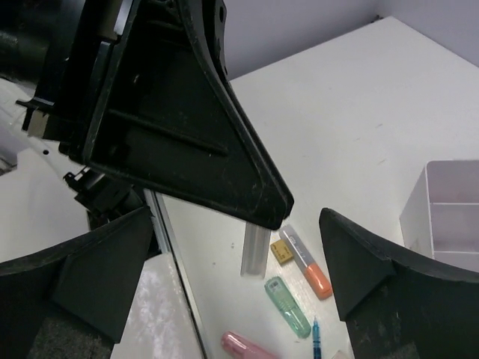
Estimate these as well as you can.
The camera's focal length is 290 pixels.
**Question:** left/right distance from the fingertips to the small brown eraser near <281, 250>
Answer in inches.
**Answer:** 2 to the right

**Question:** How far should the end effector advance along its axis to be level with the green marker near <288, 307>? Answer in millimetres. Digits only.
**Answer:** 39

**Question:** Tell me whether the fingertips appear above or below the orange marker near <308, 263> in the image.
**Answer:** Above

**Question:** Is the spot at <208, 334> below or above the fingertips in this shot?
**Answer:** Below

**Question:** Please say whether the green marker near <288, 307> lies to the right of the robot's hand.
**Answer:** Yes

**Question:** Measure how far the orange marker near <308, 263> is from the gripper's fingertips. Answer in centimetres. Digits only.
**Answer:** 31

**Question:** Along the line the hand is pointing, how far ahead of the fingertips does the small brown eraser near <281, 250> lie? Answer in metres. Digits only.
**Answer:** 0.12

